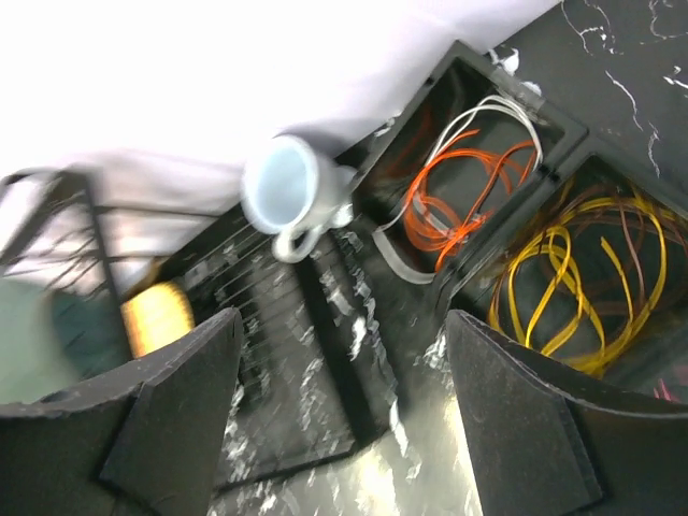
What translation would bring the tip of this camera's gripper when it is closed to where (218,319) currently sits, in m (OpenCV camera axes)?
(-0.038, -0.002, -0.020)

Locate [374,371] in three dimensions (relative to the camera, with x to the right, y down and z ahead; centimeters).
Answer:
(2.7, 11.2, 43.4)

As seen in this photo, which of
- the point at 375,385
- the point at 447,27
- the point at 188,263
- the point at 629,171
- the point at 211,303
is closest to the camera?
the point at 629,171

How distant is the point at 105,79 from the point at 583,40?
1.150ft

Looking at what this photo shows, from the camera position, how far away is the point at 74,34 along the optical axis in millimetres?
229

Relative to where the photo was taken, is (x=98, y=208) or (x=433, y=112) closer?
(x=98, y=208)

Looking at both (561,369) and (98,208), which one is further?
(98,208)

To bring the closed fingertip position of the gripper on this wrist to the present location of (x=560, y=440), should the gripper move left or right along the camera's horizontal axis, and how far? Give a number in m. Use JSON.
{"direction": "right", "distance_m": 0.037}

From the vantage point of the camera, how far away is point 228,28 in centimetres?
26.0

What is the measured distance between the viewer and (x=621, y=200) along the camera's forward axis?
0.31m

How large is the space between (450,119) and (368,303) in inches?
7.69

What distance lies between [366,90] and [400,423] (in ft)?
1.04

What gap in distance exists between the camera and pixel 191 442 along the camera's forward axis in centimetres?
10.0

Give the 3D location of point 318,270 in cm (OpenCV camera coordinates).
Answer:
(-3.2, 0.9, 46.4)

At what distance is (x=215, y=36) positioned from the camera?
10.34 inches

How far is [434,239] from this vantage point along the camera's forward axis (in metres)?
0.39

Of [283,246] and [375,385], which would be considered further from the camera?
[375,385]

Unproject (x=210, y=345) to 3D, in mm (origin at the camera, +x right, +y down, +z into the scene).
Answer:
(-37, 22, 113)

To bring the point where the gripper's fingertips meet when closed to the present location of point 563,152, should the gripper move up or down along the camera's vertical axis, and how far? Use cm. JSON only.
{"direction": "up", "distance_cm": 8.9}

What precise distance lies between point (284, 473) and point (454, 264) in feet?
1.14

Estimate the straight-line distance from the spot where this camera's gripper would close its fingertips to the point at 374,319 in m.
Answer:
0.29

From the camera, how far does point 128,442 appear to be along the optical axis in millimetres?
72

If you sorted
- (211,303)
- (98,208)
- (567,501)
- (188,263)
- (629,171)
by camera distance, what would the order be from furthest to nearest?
(211,303) → (188,263) → (98,208) → (629,171) → (567,501)

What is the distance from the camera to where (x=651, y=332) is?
0.28 meters

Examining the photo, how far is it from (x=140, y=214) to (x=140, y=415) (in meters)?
0.38

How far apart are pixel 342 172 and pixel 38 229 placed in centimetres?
26.9

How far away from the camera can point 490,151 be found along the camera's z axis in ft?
1.20
